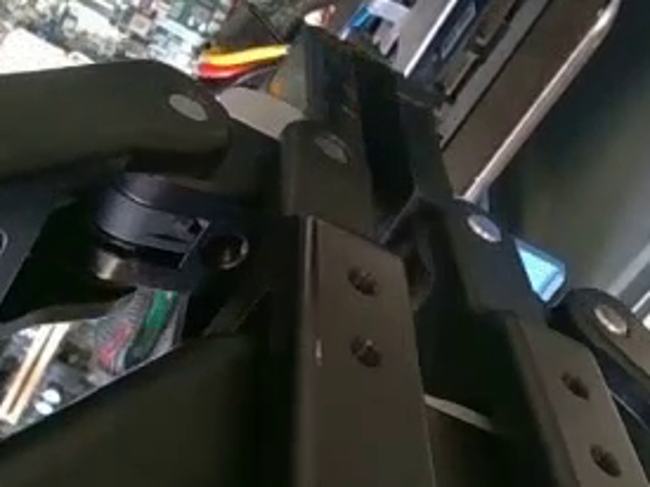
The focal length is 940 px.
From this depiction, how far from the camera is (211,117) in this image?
11.2 cm

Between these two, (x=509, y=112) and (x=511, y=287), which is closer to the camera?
(x=511, y=287)

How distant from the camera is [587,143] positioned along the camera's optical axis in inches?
10.39

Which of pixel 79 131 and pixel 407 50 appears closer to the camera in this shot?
pixel 79 131

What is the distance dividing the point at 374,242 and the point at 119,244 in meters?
0.029

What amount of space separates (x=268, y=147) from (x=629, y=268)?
0.126m

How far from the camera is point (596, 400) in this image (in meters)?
0.095

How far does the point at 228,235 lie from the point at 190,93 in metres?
0.018

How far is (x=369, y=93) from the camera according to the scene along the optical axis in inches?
5.96

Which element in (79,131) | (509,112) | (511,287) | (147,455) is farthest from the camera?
(509,112)

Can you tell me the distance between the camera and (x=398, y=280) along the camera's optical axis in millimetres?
98

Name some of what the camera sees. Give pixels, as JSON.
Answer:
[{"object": "plug", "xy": [280, 62]}]

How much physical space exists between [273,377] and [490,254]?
0.046 meters

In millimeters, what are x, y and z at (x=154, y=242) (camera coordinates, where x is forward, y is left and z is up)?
(109, 20, 0)

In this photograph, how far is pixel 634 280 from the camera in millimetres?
214

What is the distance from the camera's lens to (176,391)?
8.2 cm

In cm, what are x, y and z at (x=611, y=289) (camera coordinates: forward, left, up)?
(22.0, -6.6, -1.0)

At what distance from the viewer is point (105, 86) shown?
10.4 centimetres
